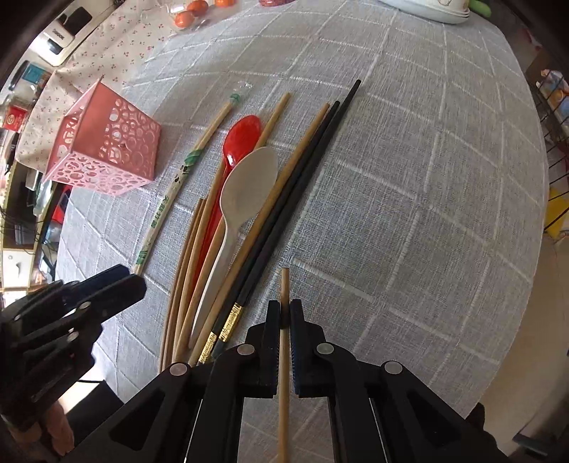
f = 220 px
Quick check: how far is pixel (438, 120) from pixel (178, 182)? [cm] Digits only.
22.1

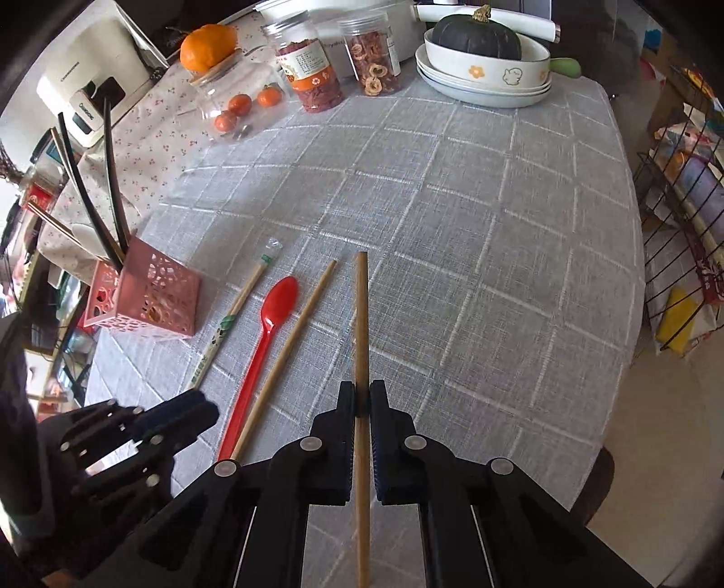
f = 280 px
Quick check: how far is pixel (464, 141) from pixel (397, 194)? [cm] Digits only.
9.7

